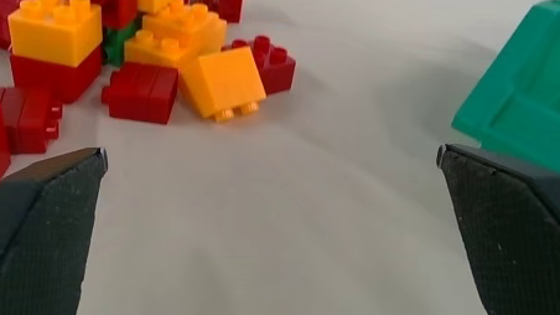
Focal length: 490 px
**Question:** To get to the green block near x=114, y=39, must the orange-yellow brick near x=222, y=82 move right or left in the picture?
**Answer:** left

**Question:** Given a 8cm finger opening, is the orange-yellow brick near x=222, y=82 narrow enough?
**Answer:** yes

